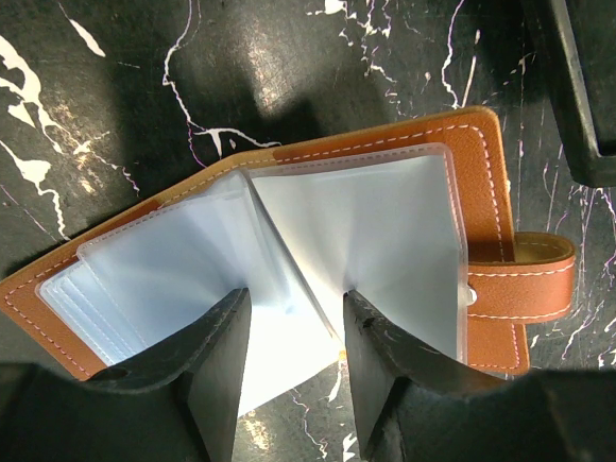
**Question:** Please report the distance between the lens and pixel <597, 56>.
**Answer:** Around 11.3 cm

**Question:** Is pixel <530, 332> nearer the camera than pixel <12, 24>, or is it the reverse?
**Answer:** Pixel <12, 24>

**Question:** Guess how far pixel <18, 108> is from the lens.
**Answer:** Around 10.8 cm

